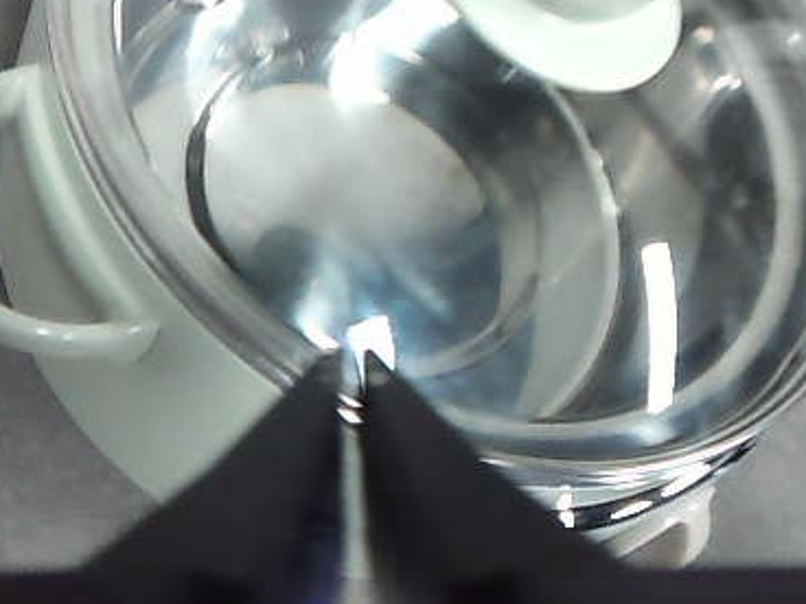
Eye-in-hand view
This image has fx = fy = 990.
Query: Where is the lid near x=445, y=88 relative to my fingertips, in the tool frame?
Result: 3.8 cm to the right, 3.4 cm down, 27.2 cm forward
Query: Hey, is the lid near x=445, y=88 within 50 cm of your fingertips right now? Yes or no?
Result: yes
